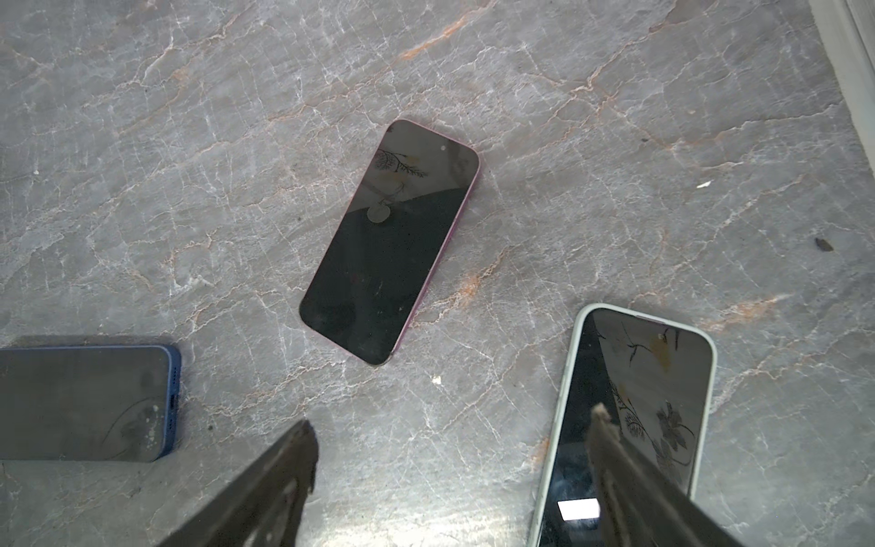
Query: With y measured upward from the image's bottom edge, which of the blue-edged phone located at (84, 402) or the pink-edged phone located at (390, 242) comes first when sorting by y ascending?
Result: the blue-edged phone
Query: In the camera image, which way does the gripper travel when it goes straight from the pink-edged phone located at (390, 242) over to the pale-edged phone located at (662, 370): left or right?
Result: right
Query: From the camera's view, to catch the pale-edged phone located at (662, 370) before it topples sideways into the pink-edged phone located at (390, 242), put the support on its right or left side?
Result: left
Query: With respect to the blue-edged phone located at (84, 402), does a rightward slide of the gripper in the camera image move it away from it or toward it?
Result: away from it
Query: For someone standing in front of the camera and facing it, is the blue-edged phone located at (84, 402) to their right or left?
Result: right
